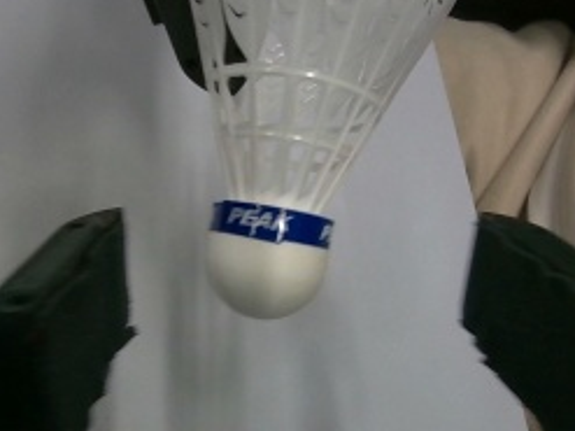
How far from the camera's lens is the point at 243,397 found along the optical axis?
0.569 feet

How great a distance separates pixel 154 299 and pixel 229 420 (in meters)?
0.051

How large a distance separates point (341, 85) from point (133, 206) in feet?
0.416

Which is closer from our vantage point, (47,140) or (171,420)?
(171,420)

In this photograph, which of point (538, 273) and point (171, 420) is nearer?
point (538, 273)

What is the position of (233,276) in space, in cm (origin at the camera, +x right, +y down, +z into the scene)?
(-1.1, 1.2, 9.7)

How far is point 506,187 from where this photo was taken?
0.264 m

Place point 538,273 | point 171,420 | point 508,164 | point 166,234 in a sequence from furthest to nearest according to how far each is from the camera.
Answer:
point 508,164
point 166,234
point 171,420
point 538,273

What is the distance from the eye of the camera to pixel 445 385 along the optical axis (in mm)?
177

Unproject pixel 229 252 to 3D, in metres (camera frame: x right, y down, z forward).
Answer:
(-0.011, 0.007, 0.098)

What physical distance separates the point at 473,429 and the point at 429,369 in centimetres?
2.3

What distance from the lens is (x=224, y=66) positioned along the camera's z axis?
101 millimetres

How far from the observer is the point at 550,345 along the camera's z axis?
0.077 metres

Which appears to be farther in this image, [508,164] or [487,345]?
[508,164]

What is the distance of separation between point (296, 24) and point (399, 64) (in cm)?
2.3

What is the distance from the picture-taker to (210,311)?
18.5cm

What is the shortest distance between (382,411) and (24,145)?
17.9cm

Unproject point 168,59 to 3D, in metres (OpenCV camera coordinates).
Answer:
(-0.054, -0.071, 0.228)

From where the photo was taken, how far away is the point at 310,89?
0.319 ft

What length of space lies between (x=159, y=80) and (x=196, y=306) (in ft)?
0.342

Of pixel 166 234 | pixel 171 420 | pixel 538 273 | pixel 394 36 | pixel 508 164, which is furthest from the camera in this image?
pixel 508 164

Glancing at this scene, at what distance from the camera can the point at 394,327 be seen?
18.4cm

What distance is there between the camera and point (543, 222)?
247mm
